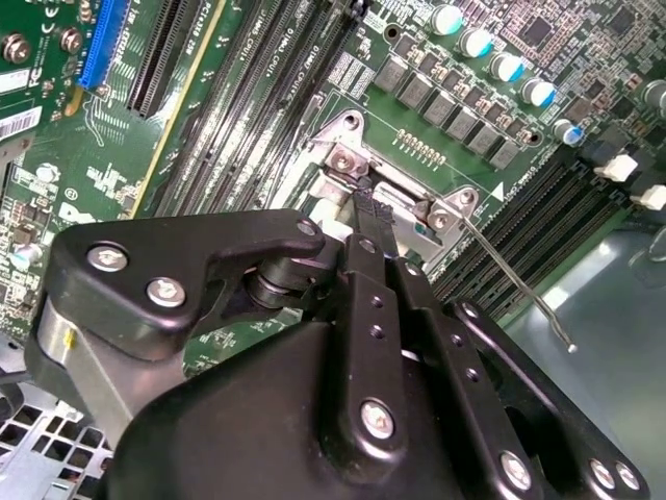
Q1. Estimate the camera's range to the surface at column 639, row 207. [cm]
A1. 15.2

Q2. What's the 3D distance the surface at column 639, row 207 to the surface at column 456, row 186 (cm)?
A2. 6.7

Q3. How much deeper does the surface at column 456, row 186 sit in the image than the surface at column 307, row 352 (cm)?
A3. 8.6

